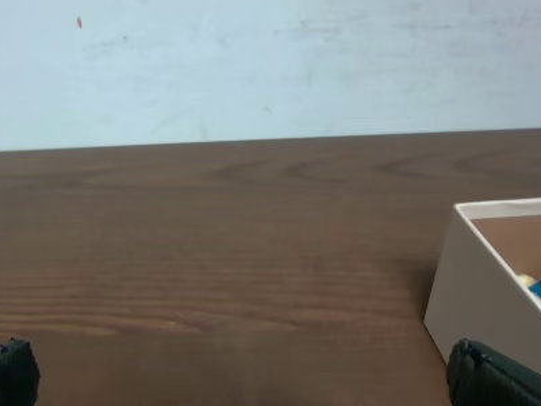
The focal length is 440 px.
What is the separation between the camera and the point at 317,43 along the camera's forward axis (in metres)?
0.54

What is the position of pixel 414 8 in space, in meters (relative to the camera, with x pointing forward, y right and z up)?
(0.530, 0.167, 0.227)

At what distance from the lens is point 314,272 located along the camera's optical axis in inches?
14.85

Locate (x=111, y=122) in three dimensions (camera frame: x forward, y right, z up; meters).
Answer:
(0.583, -0.216, 0.109)

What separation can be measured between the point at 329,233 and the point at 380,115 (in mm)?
242

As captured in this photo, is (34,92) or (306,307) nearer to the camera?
(306,307)

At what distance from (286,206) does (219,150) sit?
16.2cm

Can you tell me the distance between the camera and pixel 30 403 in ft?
0.30

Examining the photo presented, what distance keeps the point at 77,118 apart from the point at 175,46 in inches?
6.63

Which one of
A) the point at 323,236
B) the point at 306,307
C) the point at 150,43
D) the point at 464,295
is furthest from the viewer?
the point at 150,43

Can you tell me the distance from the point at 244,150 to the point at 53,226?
0.26 m

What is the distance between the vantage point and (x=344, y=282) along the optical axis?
36.6cm

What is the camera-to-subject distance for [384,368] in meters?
0.29

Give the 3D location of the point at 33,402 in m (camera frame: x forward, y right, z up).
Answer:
(0.093, -0.053, -0.044)

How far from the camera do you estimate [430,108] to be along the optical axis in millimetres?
598

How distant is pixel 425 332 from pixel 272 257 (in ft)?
0.45

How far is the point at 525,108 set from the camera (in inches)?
23.92

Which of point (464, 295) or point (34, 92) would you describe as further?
point (34, 92)

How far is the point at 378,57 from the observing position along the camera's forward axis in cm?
55.7

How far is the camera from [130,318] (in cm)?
33.0

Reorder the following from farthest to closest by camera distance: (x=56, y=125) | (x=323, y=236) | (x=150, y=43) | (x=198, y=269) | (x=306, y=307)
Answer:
(x=56, y=125)
(x=150, y=43)
(x=323, y=236)
(x=198, y=269)
(x=306, y=307)

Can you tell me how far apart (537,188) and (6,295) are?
0.54 m

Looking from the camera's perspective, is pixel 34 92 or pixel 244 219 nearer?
pixel 244 219
